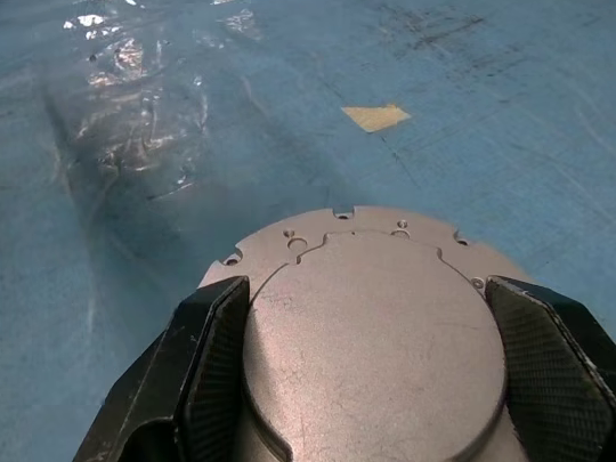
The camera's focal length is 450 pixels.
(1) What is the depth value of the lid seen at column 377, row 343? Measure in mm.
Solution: about 89mm
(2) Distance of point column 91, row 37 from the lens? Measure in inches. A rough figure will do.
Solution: about 14in
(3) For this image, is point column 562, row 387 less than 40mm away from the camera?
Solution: no
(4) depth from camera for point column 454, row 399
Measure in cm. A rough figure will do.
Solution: about 8cm
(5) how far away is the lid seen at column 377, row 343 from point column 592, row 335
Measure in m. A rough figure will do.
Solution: about 0.04m
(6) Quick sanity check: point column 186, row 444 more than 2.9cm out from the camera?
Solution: yes
